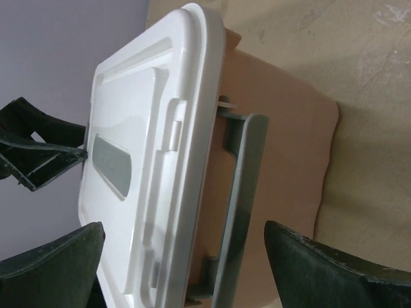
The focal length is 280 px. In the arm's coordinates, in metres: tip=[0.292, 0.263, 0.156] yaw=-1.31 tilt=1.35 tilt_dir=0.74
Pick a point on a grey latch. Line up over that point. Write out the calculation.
Grey latch: at (243, 192)
Going straight down, the gripper lands at: (181, 225)
Gap right in the image ≈ 0.034 m
Gap up in the image ≈ 0.013 m
Image right, in the arm's axes = (cos(yaw), sin(yaw)) = (cos(-1.31), sin(-1.31)) = (0.258, -0.966)
Image up, in the arm's axes = (-sin(yaw), cos(yaw)) = (0.966, 0.258)
Move = gap right × image right + gap up × image up = 0.034 × (0.258, -0.966) + 0.013 × (0.966, 0.258) = (0.021, -0.029) m
Target = tip + move = (0.292, 0.263) + (0.021, -0.029) = (0.313, 0.234) m
Distance to move = √(0.021² + (-0.029)²) = 0.036 m
Lined up before the move (within 0.02 m)? 0.036 ≥ 0.02, so no
